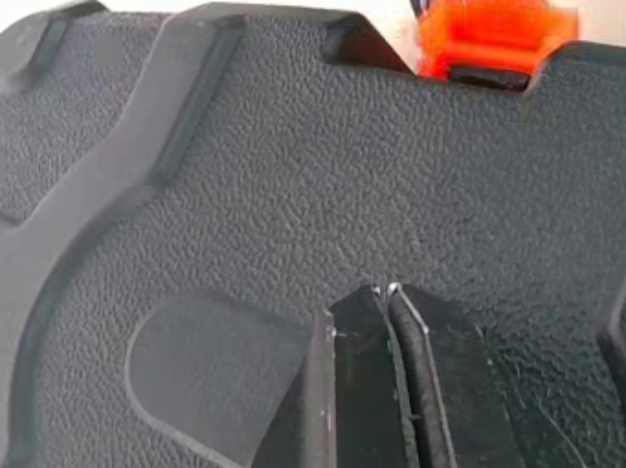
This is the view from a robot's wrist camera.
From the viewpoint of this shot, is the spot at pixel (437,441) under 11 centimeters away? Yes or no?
Yes.
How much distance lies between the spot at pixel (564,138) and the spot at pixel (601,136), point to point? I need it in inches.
0.2 inches.
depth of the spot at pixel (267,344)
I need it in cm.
12.2 centimeters.
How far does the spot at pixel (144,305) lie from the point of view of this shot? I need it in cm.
13.7 centimeters.
